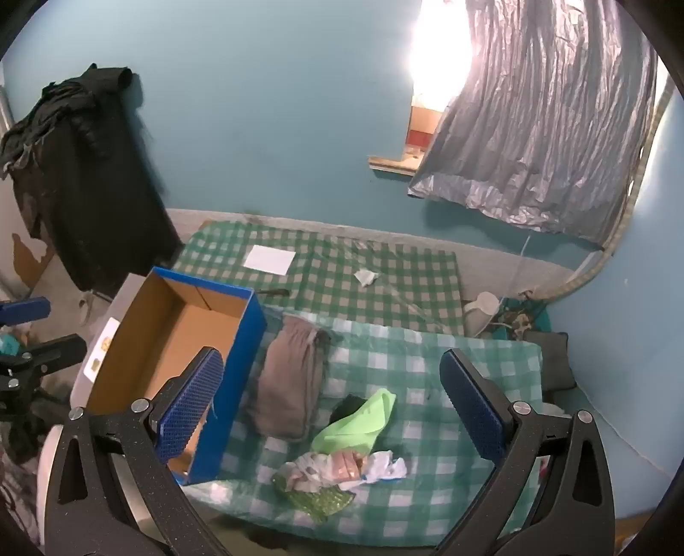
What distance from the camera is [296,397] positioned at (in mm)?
370

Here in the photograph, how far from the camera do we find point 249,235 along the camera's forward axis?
1.10 metres

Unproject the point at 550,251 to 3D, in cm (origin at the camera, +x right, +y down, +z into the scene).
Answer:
(98.7, -11.4, 87.9)

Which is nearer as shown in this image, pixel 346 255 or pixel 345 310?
pixel 345 310

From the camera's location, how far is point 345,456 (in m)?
0.28

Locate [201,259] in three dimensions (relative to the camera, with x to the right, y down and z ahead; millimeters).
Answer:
(-553, -72, 1033)

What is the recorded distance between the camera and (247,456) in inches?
13.07

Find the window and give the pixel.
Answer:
(440,56)

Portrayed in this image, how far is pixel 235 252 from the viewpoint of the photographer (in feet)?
3.48

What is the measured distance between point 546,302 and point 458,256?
2.147 feet

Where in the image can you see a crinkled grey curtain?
[543, 128]

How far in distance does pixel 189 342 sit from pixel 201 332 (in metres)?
0.03

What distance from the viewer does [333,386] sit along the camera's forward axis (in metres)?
0.41

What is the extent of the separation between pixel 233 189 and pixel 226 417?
922 millimetres

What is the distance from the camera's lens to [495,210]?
28.85 inches

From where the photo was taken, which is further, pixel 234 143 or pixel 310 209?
pixel 310 209

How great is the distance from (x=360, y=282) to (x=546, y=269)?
37.02 inches

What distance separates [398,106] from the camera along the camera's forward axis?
633 mm

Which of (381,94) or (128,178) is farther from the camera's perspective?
(128,178)
